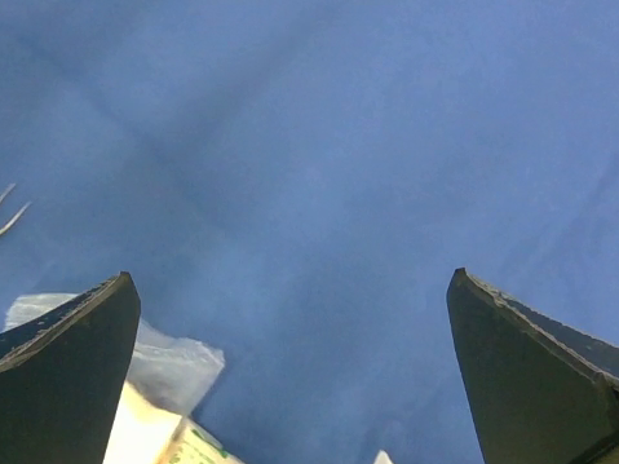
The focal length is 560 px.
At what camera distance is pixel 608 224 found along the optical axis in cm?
35.0

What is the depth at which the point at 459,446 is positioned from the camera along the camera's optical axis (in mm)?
299

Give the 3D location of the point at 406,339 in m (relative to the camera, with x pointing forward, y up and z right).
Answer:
(0.302, -0.057, 0.052)

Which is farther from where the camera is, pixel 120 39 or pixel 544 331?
pixel 120 39

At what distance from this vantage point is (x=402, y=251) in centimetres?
31.0

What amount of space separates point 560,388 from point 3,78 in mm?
281

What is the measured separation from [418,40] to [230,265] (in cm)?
17.7

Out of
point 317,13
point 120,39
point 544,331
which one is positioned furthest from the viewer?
point 317,13

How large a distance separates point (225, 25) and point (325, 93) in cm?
6.6

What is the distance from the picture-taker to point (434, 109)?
33.1 cm

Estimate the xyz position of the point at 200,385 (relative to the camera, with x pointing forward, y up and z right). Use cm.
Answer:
(25.7, -7.1, -5.0)

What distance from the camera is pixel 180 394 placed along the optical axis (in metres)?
0.25

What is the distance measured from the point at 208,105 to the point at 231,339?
0.403ft

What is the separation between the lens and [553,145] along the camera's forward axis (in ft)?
1.15

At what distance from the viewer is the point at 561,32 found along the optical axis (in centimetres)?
36.6

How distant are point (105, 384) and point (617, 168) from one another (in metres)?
0.34

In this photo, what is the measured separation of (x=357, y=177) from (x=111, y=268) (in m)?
0.14

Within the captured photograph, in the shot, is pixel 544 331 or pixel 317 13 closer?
pixel 544 331

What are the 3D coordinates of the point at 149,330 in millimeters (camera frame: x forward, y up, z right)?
(261, -46, -75)

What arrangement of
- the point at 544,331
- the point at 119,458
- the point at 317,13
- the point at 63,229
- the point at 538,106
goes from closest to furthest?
the point at 544,331 < the point at 119,458 < the point at 63,229 < the point at 317,13 < the point at 538,106

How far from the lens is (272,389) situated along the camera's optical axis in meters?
0.28

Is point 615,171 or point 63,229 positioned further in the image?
point 615,171

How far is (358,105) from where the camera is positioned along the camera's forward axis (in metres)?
0.32
